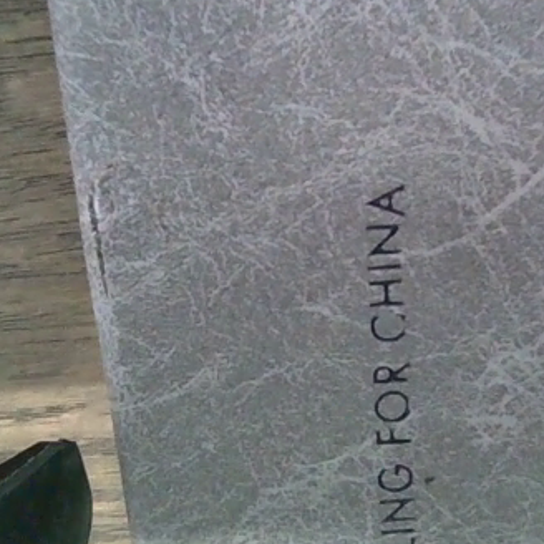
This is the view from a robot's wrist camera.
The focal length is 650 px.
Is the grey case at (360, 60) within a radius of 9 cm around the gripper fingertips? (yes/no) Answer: Yes
